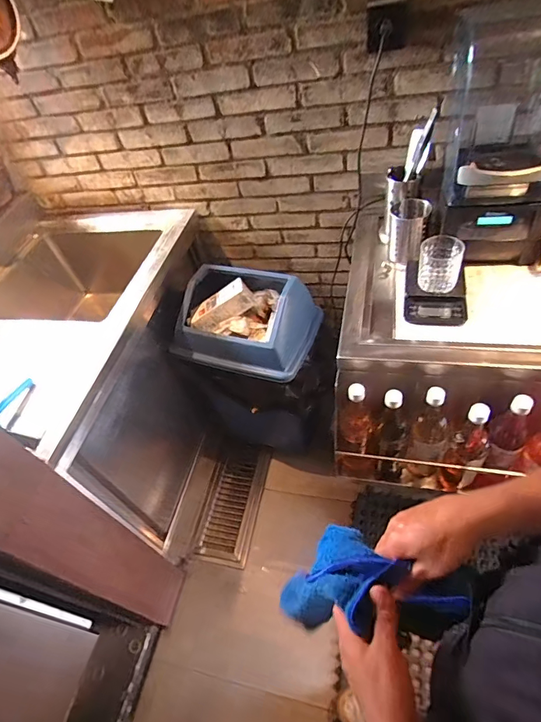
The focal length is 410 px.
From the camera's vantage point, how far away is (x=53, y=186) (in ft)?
5.013

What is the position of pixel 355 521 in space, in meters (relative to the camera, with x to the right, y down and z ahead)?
(0.305, 0.572, 1.466)

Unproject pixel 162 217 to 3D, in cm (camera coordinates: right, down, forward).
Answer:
(-37.3, -49.8, 142.2)

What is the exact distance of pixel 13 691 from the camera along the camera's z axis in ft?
4.831

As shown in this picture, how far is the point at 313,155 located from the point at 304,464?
1165mm

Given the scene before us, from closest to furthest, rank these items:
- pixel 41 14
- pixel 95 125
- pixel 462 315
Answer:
1. pixel 462 315
2. pixel 41 14
3. pixel 95 125

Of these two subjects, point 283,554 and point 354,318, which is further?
point 283,554

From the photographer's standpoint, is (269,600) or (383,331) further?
(269,600)

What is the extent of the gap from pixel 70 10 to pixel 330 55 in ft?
2.252

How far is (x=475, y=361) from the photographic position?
81.3 cm

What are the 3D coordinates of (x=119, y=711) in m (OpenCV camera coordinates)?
(-0.461, 1.070, 1.254)

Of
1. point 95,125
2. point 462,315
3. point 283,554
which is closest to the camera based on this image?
point 462,315

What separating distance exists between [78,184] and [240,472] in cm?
126.0

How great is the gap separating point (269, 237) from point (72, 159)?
0.730 m

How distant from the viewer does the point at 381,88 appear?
105.6cm

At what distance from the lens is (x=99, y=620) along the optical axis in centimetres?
129.1

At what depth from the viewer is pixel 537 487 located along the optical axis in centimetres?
44.1

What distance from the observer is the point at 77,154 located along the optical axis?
1.400m

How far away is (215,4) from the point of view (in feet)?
3.314

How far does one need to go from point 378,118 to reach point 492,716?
1215 millimetres

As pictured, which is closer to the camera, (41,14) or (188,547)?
(41,14)

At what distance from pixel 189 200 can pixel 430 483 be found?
116.8cm

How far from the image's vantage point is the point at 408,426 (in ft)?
3.031
